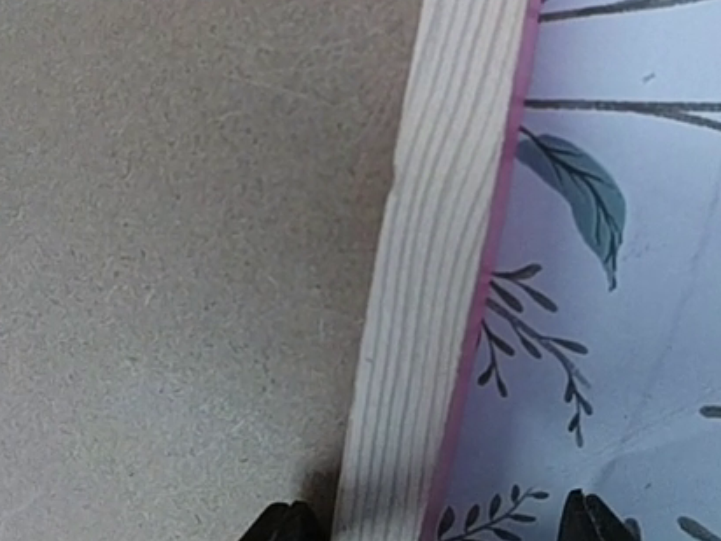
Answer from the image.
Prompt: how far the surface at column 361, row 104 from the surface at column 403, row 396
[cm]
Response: 4.8 centimeters

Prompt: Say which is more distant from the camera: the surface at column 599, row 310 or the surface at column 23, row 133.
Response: the surface at column 23, row 133

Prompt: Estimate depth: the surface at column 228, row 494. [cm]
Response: 11.0 centimeters

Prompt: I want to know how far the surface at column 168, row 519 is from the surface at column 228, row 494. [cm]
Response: 1.8 centimeters

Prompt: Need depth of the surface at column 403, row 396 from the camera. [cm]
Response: 9.7 centimeters

